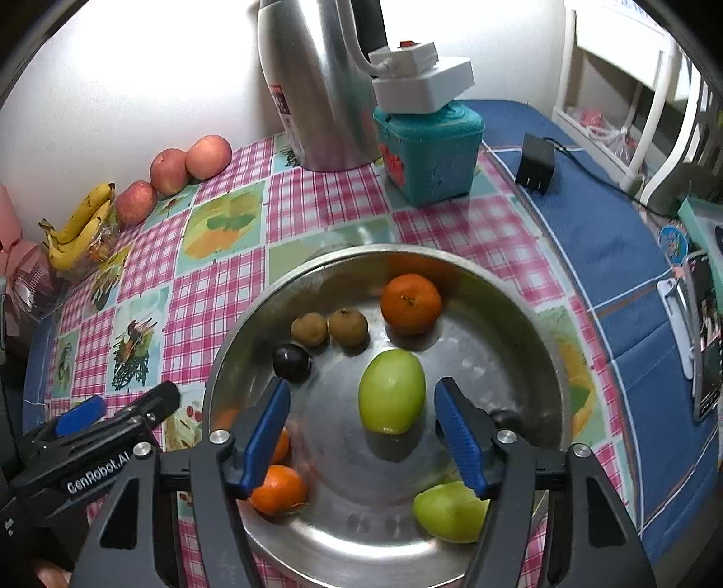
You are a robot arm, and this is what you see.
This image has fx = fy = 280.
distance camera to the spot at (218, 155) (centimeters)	31.6
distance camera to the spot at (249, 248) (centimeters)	25.6
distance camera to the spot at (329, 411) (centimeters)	17.9
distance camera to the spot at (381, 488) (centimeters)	15.1
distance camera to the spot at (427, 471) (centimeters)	15.1
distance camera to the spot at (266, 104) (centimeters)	32.0
